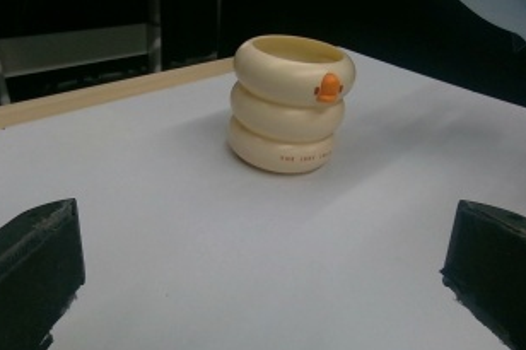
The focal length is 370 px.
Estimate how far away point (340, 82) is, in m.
0.285
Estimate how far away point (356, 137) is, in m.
0.415
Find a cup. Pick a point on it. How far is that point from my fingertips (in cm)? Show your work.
Where the fingertips would meet: at (262, 212), depth ~ 11.4 cm
Cup: at (292, 105), depth ~ 29.3 cm
Ahead = object depth - fingertip depth = 29.3 - 11.4 = 17.9 cm
Right of the fingertips ~ 3.9 cm
Down from the fingertips ~ -7.3 cm
Distance = sqrt(ahead**2 + right**2 + down**2) = sqrt(17.9**2 + 3.9**2 + (-7.3)**2) = 19.7 cm
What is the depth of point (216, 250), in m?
0.254
